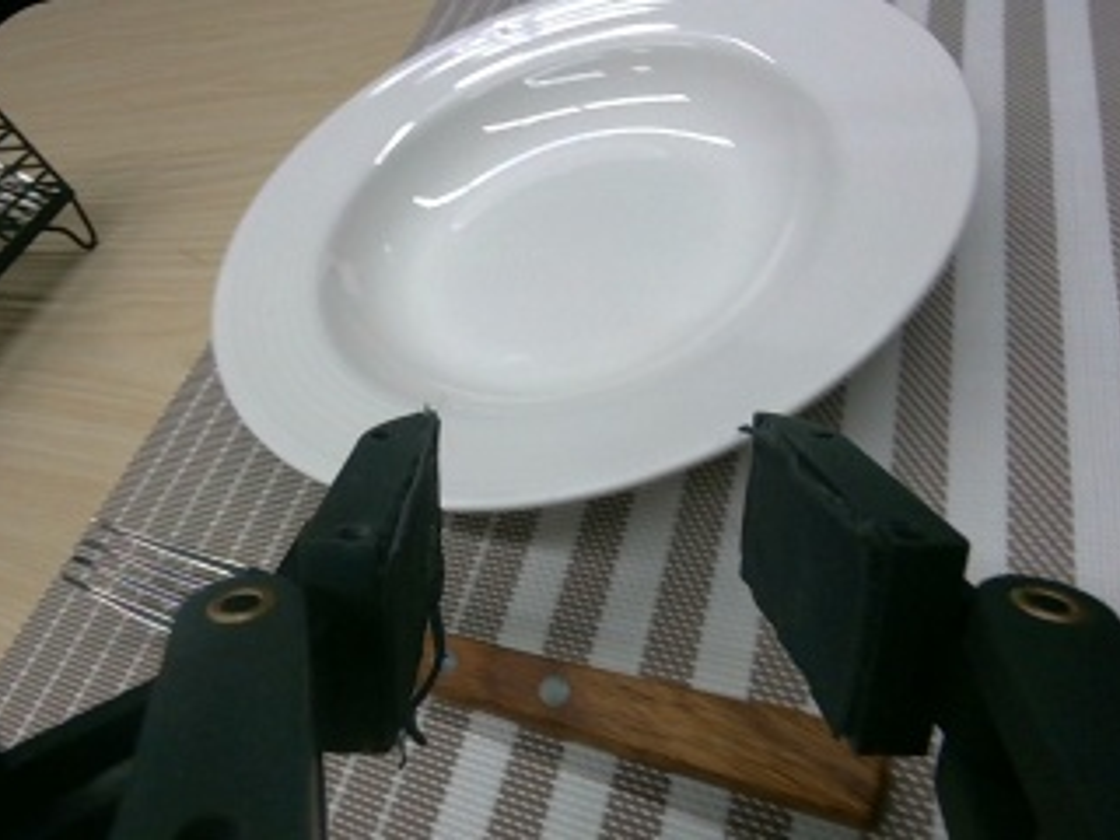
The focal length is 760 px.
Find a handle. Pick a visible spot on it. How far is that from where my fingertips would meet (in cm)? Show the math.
Where the fingertips would meet: pixel (586, 477), depth ≈ 11.2 cm
Handle: pixel (628, 712), depth ≈ 14.9 cm
Forward = object depth - fingertip depth = 14.9 - 11.2 = 3.7 cm
Right of the fingertips ≈ 1.1 cm
Down from the fingertips ≈ 4.9 cm
Straight-line distance = √(forward² + right² + down²) = √(3.7² + 1.1² + 4.9²) = 6.2 cm
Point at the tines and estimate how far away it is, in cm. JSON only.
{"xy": [141, 579], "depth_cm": 22.2}
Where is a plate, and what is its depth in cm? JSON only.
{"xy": [610, 229], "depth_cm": 24.0}
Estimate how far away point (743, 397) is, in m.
0.156
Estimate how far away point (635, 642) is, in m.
0.168
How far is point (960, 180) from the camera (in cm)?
16.8
